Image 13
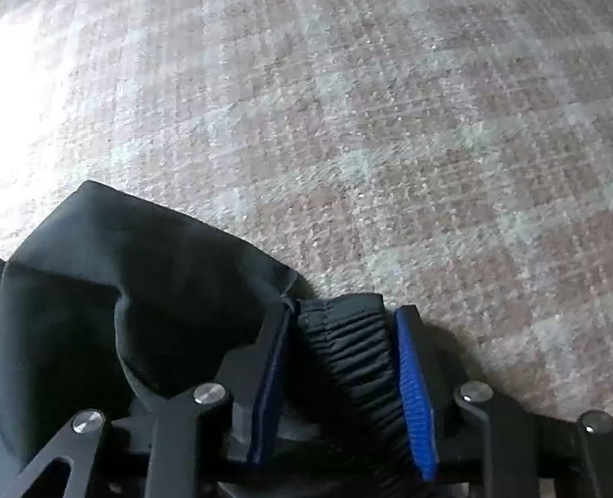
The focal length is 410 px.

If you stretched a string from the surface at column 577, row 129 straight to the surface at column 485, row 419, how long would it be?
about 12.9 cm

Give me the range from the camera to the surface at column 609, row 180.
about 12.8 cm

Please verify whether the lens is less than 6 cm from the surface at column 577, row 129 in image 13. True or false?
false

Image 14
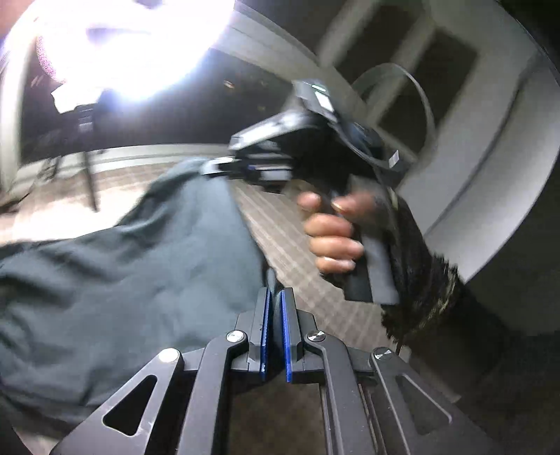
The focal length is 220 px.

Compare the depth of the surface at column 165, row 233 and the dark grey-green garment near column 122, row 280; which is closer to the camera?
the dark grey-green garment near column 122, row 280

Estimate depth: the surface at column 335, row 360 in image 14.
about 5.8 cm

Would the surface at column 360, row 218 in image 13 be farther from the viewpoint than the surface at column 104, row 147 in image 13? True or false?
false

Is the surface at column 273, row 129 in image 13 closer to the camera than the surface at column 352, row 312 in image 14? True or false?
true

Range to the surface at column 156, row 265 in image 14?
about 17.9 cm

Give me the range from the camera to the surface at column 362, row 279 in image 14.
about 15.4 cm

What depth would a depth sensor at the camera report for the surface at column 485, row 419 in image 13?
about 7.1 cm

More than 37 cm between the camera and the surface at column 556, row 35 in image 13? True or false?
false

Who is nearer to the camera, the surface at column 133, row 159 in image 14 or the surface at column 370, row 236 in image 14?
the surface at column 370, row 236 in image 14

